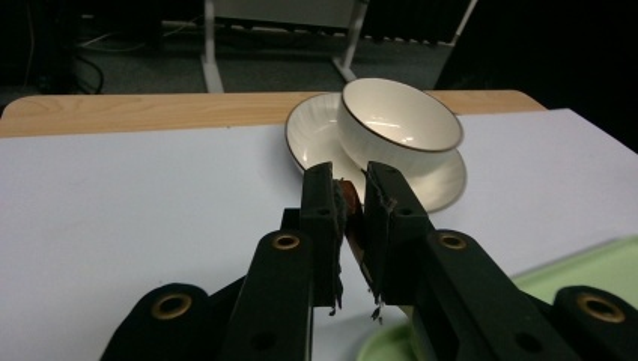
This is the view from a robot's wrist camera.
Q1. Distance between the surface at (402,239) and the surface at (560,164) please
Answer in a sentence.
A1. Measured in 3D, the distance from the surface at (402,239) to the surface at (560,164) is 47.0 centimetres.

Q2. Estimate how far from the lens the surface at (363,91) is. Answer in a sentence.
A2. The distance between the lens and the surface at (363,91) is 32.4 centimetres.

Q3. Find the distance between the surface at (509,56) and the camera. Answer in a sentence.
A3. The distance from the camera to the surface at (509,56) is 133.3 centimetres.

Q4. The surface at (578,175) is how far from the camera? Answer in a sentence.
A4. Along the camera's viewing axis, the surface at (578,175) is 42.5 centimetres out.

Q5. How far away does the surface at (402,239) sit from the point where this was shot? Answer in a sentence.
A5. The surface at (402,239) has a depth from the camera of 7.9 centimetres.

